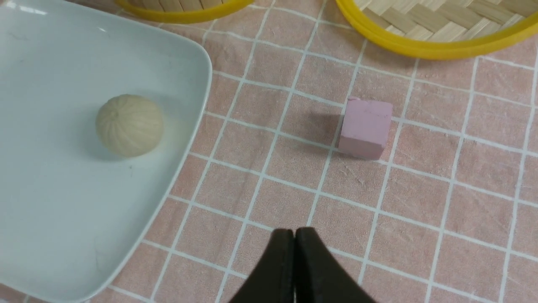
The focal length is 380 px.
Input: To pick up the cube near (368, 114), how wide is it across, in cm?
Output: 3.4
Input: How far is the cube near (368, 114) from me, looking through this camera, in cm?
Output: 28.6
